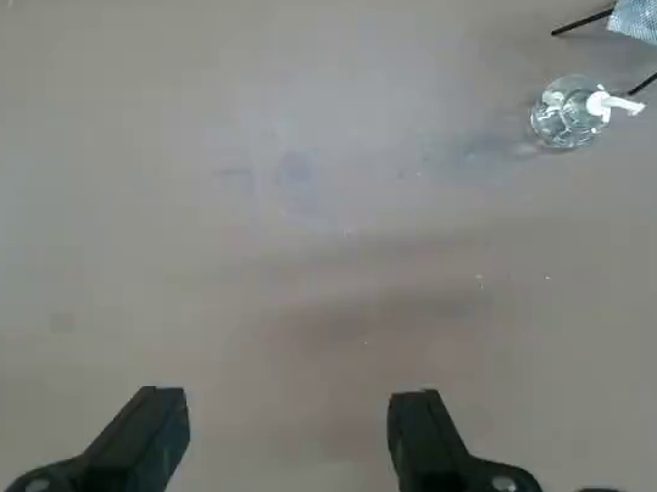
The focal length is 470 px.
The distance between the camera and the spot at pixel (x=406, y=225) comes out to 57.6 centimeters.
From the viewpoint of this photo, the alcohol lamp at (x=567, y=111) is 55.1 centimeters away.
The camera sees the spot at pixel (x=519, y=435) at a depth of 61.1 centimeters.
